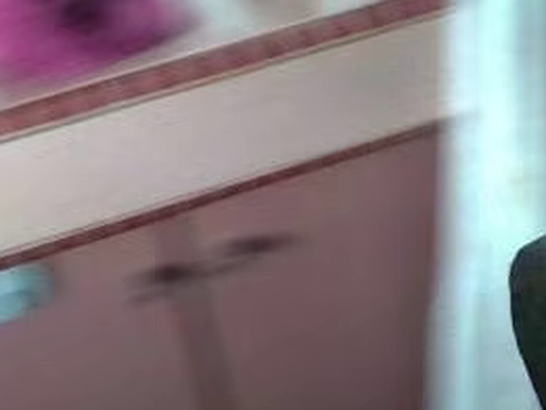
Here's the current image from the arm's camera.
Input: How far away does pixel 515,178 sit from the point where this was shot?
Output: approximately 0.531 m
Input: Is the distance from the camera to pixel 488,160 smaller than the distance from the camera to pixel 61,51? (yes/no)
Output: no
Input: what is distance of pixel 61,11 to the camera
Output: approximately 0.473 m
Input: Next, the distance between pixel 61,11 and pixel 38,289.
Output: approximately 0.185 m
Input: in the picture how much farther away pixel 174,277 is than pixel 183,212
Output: approximately 0.077 m
